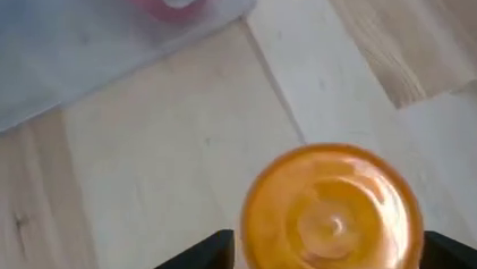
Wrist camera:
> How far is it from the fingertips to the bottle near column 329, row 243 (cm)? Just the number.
1.6
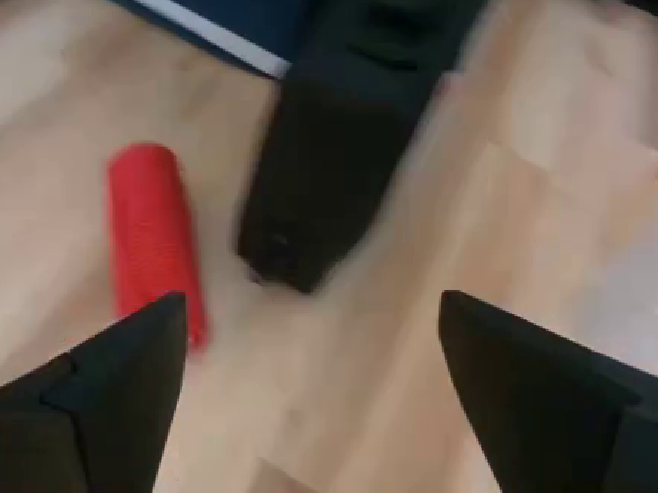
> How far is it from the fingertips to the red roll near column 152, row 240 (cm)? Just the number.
13.3
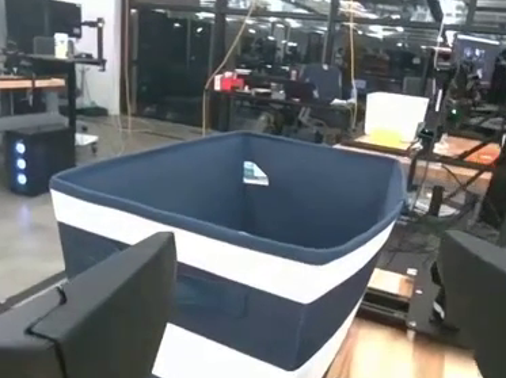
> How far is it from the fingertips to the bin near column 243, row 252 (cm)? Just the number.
22.0
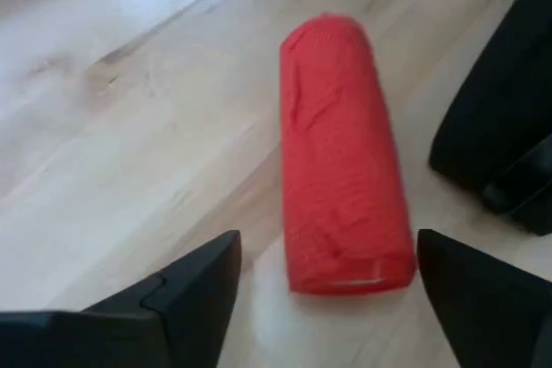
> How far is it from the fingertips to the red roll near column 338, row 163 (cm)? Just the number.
2.7
